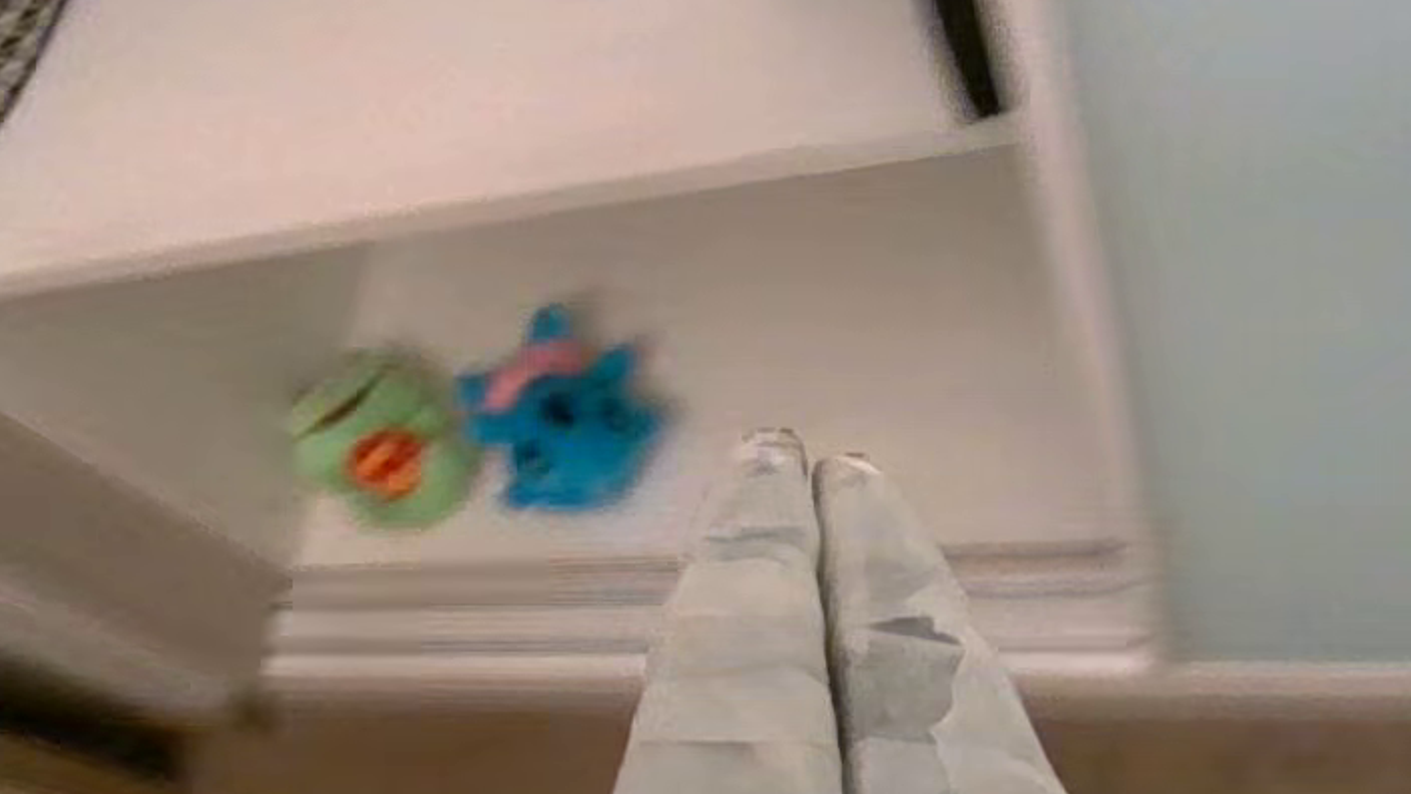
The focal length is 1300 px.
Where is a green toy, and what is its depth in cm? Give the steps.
Position in the image: (387, 452)
Endpoints: (347, 500), (432, 371)
Size in the image = sqrt((432 - 347)**2 + (500 - 371)**2) = 154 px
True size ~ 14.0 cm
Depth = focal length * true size / size in the image = 1300 * 14.0 / 154 = 118.2 cm
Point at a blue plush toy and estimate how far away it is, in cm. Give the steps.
Position in the image: (558, 412)
Endpoints: (489, 444), (626, 382)
Size in the image = sqrt((626 - 489)**2 + (444 - 382)**2) = 150 px
True size ~ 12.3 cm
Depth = focal length * true size / size in the image = 1300 * 12.3 / 150 = 106.6 cm
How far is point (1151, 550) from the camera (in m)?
0.69
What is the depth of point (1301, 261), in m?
0.46
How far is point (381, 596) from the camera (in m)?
1.14
